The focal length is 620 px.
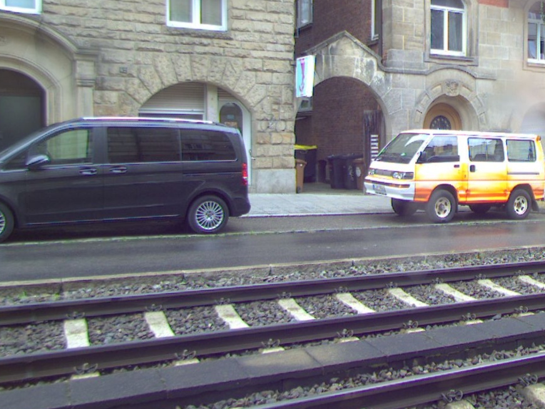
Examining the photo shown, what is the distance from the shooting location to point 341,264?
786 cm

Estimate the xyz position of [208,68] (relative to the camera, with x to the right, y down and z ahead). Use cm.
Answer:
(-152, -321, 1566)

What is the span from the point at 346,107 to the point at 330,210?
690cm

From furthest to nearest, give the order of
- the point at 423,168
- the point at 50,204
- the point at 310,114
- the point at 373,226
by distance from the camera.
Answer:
the point at 310,114
the point at 423,168
the point at 373,226
the point at 50,204

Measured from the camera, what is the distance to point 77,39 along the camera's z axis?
580 inches

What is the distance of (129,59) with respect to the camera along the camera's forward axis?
594 inches

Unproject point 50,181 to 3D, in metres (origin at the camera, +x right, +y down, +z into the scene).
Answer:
(-3.28, -0.36, 10.34)

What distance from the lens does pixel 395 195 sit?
44.4 ft

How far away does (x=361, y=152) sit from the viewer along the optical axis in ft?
58.2

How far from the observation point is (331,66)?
1673cm

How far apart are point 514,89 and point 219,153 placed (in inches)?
467

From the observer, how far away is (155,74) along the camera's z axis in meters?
15.3

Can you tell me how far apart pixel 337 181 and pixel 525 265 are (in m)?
11.8

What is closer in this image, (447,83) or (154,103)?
(154,103)

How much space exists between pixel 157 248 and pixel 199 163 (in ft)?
7.43

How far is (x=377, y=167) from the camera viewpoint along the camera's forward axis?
519 inches

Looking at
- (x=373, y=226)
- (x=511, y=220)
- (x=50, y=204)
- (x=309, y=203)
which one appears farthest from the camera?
(x=309, y=203)

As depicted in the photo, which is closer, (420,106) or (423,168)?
(423,168)

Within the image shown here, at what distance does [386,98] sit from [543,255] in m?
9.66

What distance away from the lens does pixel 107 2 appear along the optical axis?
48.7 feet

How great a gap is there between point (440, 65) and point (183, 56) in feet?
24.7

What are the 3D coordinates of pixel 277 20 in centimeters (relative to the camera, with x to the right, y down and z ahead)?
(15, -460, 1613)

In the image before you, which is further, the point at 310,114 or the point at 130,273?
the point at 310,114
